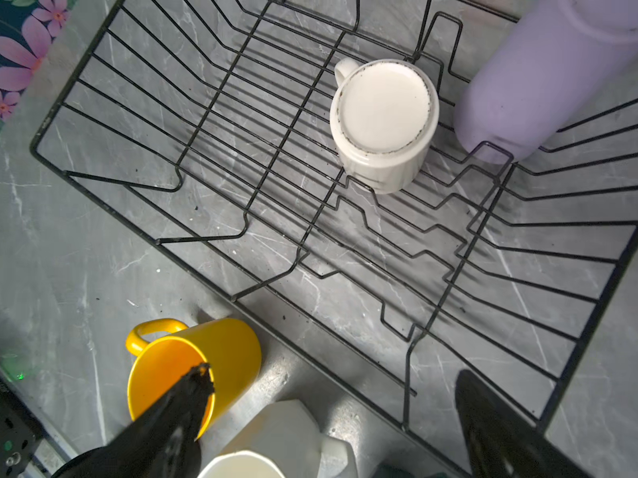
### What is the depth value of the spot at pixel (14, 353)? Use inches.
15.0

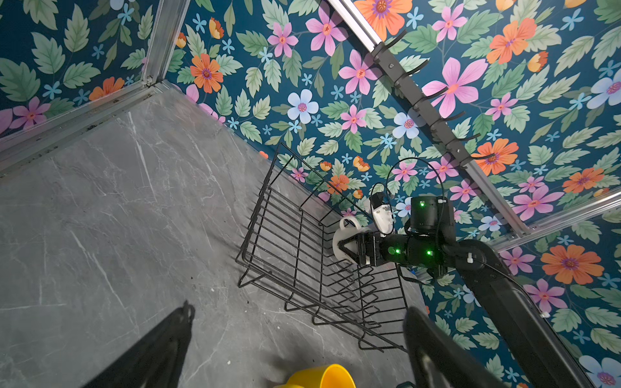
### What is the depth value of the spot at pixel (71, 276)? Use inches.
10.6

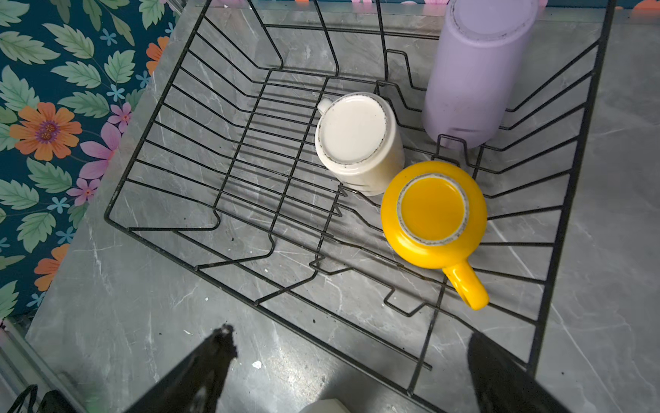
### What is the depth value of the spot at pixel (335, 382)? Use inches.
12.0

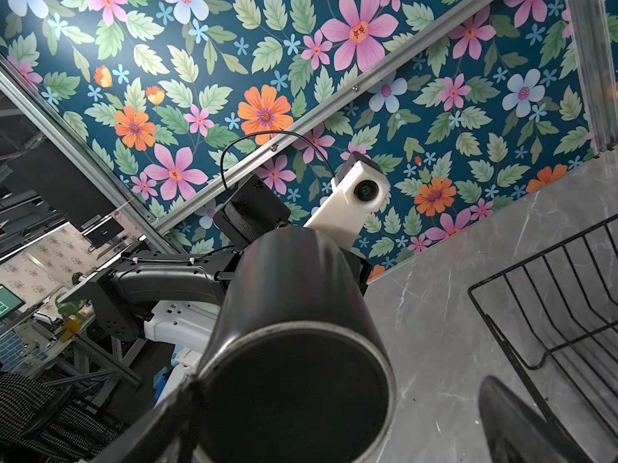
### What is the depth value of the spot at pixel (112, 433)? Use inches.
99.2

